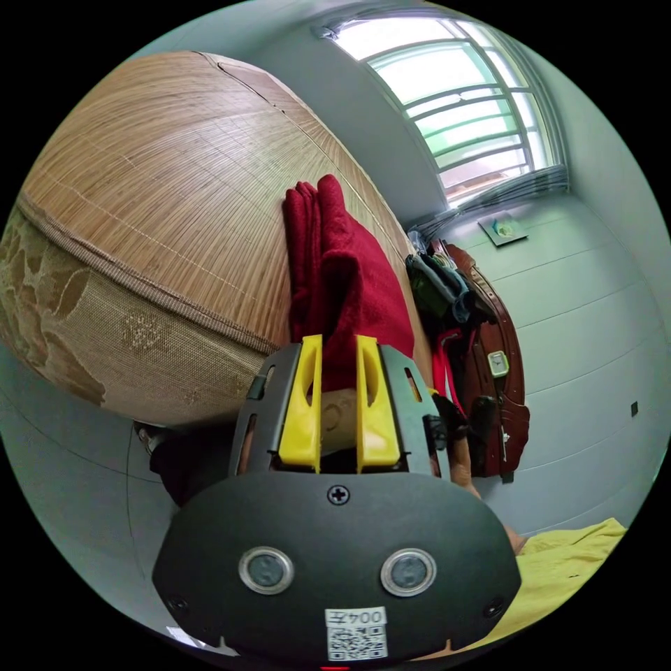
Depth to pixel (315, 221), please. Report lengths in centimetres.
26.6 cm.
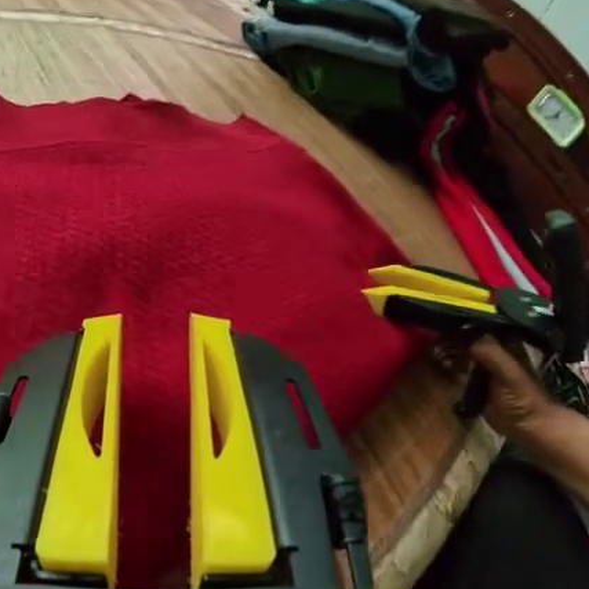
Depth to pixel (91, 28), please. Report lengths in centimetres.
55.7 cm.
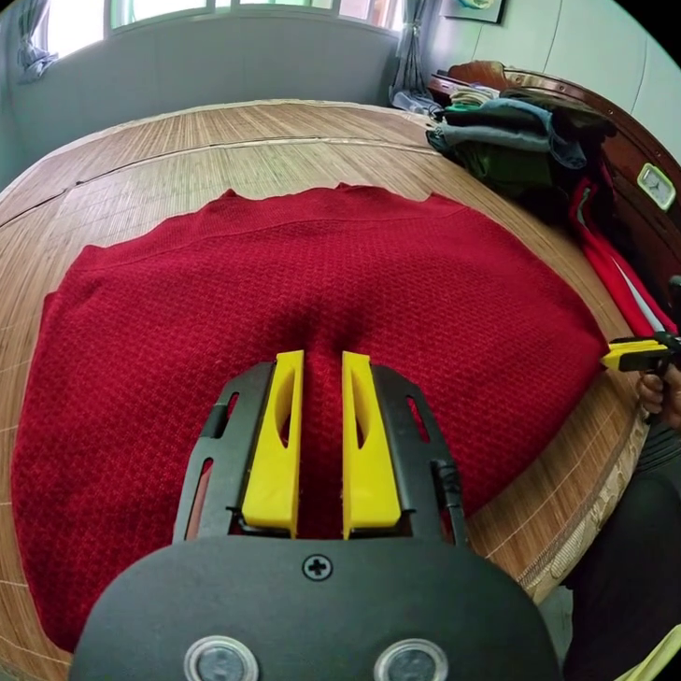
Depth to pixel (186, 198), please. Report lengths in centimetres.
34.9 cm.
